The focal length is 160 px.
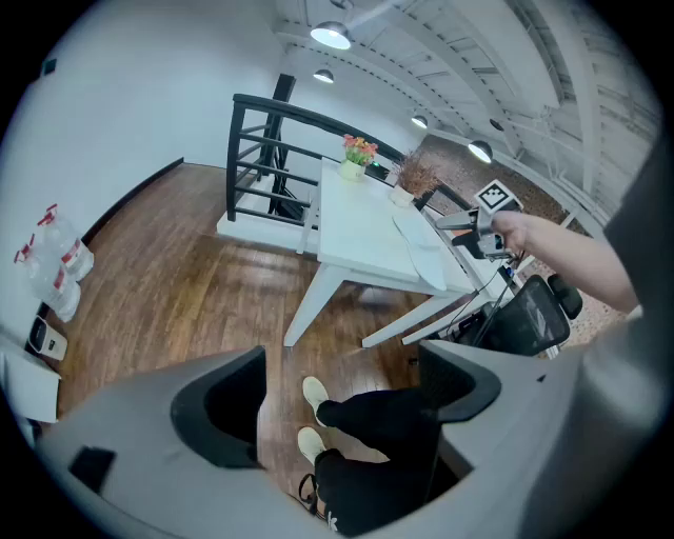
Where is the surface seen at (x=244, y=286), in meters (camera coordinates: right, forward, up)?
(-0.655, 0.994, -0.128)

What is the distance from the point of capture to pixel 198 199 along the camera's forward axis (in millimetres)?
1312

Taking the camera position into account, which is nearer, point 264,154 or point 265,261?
point 265,261

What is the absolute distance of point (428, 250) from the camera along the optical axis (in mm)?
539

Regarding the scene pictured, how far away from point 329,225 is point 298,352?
32.15 inches

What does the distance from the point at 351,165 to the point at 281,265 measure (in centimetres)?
90.1

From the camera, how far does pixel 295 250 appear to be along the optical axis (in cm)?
140.5

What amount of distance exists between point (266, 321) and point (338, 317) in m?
0.504

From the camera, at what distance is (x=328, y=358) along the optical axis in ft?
3.018

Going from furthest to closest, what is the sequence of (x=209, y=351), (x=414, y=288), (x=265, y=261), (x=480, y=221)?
(x=265, y=261), (x=209, y=351), (x=414, y=288), (x=480, y=221)

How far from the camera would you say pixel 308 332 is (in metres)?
0.985

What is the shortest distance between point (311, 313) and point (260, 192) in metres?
1.010

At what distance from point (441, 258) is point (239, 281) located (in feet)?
3.911

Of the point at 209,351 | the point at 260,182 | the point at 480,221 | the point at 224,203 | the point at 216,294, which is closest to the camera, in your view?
the point at 480,221

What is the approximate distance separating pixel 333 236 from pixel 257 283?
910mm

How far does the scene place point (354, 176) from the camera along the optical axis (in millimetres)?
688

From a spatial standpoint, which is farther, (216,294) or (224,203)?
(224,203)

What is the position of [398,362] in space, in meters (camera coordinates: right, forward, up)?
(0.451, 1.081, -0.730)

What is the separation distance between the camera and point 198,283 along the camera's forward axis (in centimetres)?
85.2

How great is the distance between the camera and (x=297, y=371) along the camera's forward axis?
80.4 centimetres

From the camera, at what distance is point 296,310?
1049 mm

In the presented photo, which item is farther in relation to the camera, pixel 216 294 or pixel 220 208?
pixel 220 208

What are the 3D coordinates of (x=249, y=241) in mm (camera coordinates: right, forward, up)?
(-784, 1251, 231)
